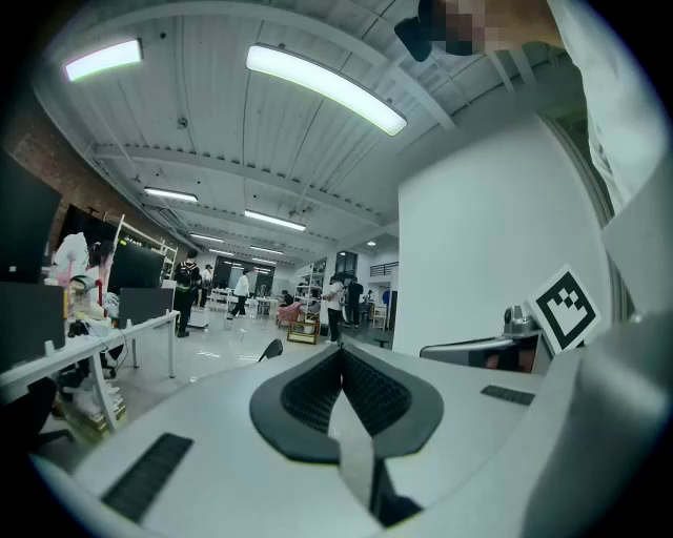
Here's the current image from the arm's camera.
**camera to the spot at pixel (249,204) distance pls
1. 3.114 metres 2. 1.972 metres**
1

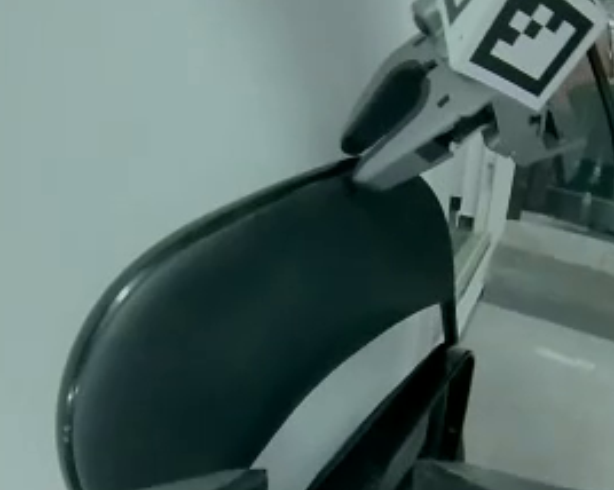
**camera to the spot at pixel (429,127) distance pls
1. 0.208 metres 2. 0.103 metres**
1

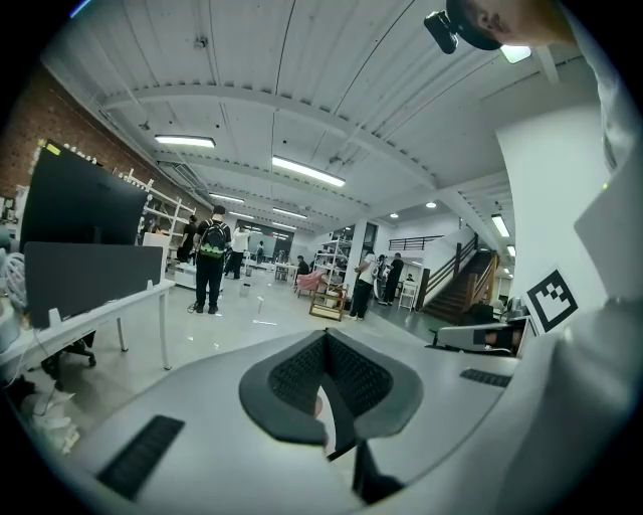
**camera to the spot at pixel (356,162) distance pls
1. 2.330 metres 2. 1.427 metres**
1

